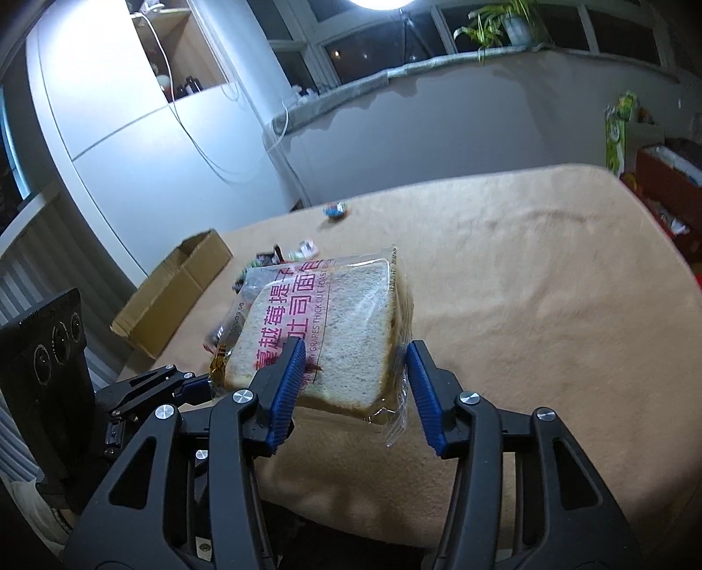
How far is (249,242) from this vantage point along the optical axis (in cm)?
49.5

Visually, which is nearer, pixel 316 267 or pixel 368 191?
pixel 316 267

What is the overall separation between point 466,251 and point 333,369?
196 mm

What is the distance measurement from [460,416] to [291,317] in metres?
0.098

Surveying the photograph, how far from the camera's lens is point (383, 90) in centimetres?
63.9

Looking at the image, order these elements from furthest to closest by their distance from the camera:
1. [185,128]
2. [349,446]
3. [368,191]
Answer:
1. [368,191]
2. [185,128]
3. [349,446]

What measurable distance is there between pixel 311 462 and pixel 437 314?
0.150m

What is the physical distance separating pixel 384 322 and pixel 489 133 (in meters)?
0.769

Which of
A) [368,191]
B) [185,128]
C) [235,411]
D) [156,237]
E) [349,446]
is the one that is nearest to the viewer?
[235,411]

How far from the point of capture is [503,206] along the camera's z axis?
0.281 m

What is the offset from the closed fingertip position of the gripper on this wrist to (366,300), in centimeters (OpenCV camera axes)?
(0.5, -2.5, 0.1)

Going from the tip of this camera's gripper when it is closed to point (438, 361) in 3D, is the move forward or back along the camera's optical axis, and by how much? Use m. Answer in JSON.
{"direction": "forward", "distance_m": 0.050}

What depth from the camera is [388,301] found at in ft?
0.418

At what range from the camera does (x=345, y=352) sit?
118mm

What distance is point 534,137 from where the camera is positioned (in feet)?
1.907

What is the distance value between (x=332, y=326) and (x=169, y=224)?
598 millimetres

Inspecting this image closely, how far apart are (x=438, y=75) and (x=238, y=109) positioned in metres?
0.629

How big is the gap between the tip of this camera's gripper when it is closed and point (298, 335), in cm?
3.0

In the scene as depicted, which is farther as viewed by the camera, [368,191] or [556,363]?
[368,191]

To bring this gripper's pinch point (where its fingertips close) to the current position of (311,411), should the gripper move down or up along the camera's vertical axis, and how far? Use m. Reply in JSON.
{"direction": "down", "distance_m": 0.031}

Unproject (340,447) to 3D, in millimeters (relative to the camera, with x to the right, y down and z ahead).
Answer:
(-9, 116, 157)

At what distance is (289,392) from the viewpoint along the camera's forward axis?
0.307 ft

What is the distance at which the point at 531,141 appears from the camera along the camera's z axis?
23.31 inches

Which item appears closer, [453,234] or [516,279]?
[516,279]

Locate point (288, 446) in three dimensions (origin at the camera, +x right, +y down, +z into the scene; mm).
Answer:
(-48, 126, 169)

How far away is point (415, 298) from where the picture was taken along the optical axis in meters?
0.235

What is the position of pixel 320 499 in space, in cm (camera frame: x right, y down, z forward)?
(-2.1, 14.5, 13.1)
